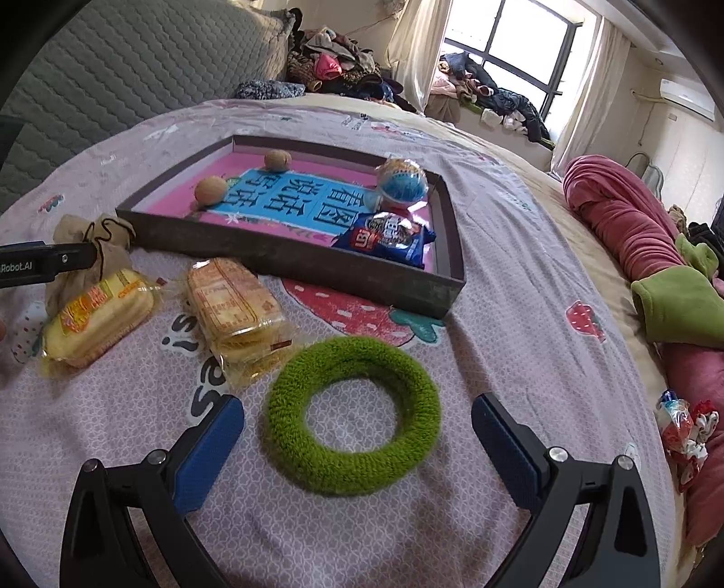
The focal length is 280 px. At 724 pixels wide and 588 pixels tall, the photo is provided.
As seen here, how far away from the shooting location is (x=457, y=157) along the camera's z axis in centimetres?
53.3

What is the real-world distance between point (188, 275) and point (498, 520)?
0.21 meters

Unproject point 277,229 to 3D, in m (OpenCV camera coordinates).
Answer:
(-0.069, -0.073, 0.219)

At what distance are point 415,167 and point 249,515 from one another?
30.5 cm

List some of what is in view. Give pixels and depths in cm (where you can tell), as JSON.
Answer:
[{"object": "dark tray", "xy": [290, 256], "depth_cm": 17.7}, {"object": "blue snack packet", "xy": [387, 240], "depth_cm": 19.4}, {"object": "blue ball-shaped sweet", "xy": [403, 183], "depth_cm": 24.6}, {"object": "green fuzzy ring", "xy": [353, 410]}, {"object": "window", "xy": [520, 39]}]

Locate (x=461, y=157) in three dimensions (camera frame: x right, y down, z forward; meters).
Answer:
(0.242, -0.377, 0.549)

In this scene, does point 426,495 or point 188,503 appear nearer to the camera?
point 188,503

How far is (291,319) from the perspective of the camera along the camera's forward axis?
16.2 cm

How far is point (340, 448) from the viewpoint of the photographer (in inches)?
4.41

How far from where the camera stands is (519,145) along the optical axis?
2.00 m

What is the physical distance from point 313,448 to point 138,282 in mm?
138

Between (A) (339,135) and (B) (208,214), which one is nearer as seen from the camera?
(B) (208,214)

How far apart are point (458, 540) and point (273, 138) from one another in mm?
445

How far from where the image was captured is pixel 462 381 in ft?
0.51

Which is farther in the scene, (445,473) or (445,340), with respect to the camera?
(445,340)

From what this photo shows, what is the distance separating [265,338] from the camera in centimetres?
12.5

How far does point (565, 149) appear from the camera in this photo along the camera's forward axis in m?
1.74

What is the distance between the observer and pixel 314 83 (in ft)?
3.83
